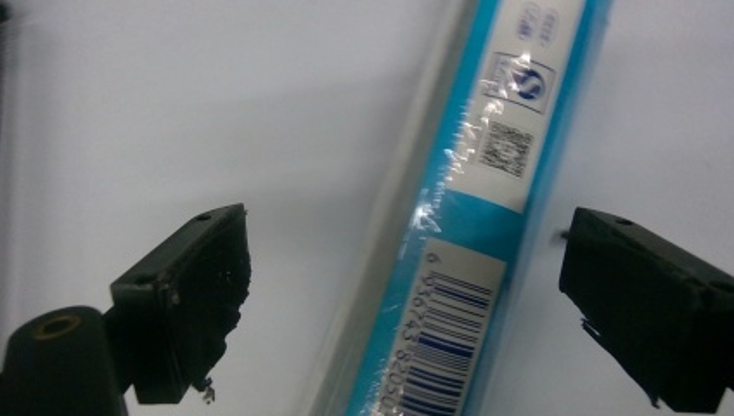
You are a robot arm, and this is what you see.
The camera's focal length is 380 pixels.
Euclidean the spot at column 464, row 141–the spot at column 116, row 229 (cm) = 18.8
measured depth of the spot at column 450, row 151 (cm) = 11.9
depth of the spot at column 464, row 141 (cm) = 11.9
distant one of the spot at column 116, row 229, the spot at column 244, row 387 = spot at column 116, row 229
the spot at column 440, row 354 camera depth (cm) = 10.9
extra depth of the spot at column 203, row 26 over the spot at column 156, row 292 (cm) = 15.5
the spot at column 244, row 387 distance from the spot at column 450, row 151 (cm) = 14.3
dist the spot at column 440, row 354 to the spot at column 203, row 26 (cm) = 21.6
